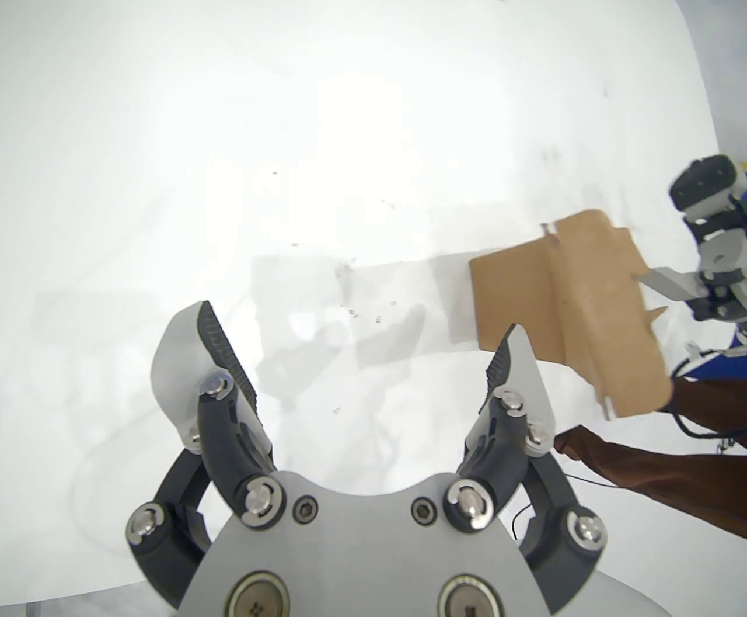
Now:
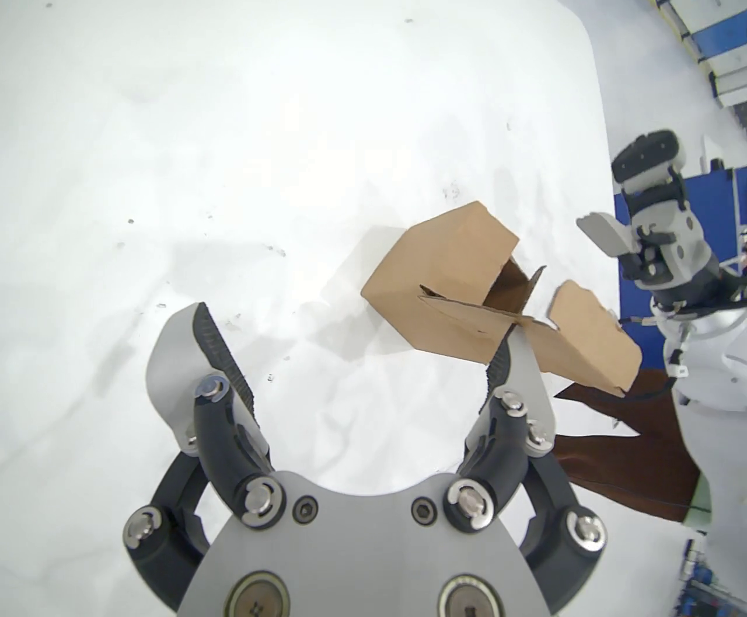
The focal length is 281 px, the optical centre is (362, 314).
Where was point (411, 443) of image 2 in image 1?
hidden
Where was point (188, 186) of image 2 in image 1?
[319, 145]
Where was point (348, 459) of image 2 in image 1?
[444, 412]
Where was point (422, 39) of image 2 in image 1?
[516, 14]
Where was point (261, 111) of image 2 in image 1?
[377, 81]
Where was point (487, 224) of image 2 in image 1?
moved
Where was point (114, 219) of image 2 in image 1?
[262, 170]
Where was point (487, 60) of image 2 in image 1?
[579, 32]
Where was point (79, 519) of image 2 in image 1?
hidden
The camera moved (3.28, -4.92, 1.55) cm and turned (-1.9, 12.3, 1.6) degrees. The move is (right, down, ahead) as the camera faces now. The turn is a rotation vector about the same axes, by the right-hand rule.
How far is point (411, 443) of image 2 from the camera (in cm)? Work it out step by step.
In image 1: hidden, so can't triangulate
Depth by eye ≈ 27.1 cm
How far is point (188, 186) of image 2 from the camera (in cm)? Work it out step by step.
In image 1: (319, 145)
Lens distortion: small
With the camera's turn undone = (319, 145) rotated by (1.9, -12.3, -1.6) degrees = (247, 123)
Parallax in y = 123 - 186 = -63 px
Pixels from centre = 123 - 314 = -191 px
Depth = (focal length * move down - pixels from centre * move ahead) / parallax = (281 * (-4.92) - (-191) * 1.55) / (-63) = (-1382.52 - (-296.05)) / (-63) = -1086.47 / (-63) = 17.2 cm
